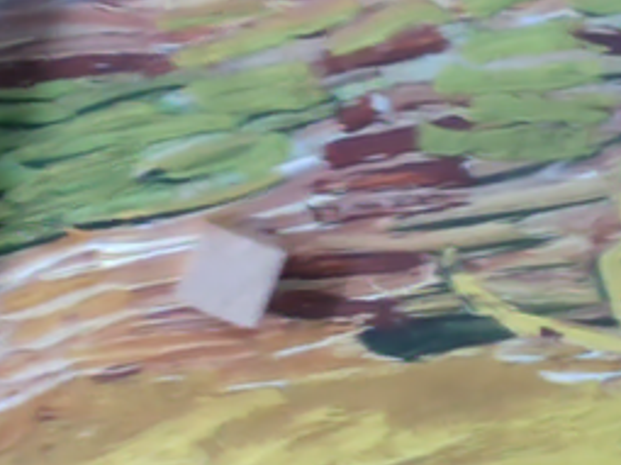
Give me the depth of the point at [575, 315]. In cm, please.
42.2
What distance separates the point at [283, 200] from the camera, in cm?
41.2
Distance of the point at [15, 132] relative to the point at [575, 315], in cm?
21.8
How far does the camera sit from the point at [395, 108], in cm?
41.2
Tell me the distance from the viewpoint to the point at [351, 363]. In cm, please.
41.9
